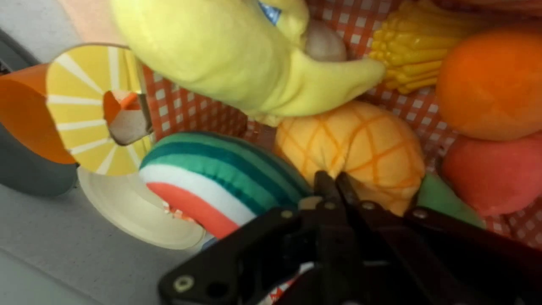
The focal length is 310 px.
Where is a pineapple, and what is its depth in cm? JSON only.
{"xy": [372, 144], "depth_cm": 16.4}
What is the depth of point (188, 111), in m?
0.190
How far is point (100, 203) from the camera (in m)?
0.379
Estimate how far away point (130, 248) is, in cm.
45.0
